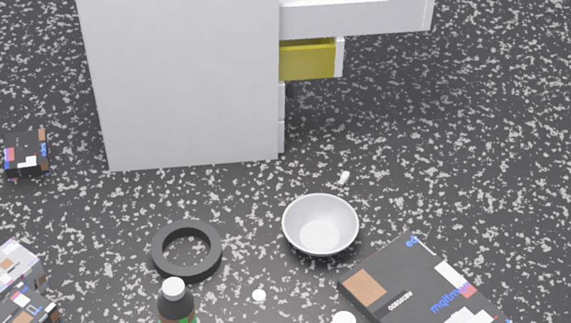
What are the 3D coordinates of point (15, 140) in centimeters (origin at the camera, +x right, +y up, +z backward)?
(-46.0, 3.6, -151.5)

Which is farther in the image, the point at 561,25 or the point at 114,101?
the point at 561,25

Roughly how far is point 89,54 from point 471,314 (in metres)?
0.679

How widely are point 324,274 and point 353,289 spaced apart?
6.5 centimetres

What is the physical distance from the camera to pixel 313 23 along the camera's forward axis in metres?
1.334

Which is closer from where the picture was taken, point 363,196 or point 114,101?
point 114,101

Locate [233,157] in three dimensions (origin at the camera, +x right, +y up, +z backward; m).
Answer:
(-0.088, 0.006, -1.519)

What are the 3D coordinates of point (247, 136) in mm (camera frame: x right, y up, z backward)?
(-63, 42, -1484)

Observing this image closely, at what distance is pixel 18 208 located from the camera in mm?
1454

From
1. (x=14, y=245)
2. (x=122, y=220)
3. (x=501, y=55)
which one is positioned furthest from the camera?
(x=501, y=55)

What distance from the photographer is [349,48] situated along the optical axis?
1732 millimetres

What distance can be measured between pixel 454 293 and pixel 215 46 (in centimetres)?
51.2

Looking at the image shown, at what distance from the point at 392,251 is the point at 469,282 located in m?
0.127

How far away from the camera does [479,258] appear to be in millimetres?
1399

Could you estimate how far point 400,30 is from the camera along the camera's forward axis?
4.473 feet

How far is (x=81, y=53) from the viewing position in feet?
5.613

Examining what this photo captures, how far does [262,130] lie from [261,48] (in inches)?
7.09

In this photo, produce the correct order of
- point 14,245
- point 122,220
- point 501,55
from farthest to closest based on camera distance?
point 501,55 → point 122,220 → point 14,245

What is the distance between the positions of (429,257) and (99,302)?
1.659 feet

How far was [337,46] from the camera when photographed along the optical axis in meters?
1.369

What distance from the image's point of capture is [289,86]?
157.3cm

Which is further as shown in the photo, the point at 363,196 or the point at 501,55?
the point at 501,55

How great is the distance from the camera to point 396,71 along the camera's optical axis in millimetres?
1688
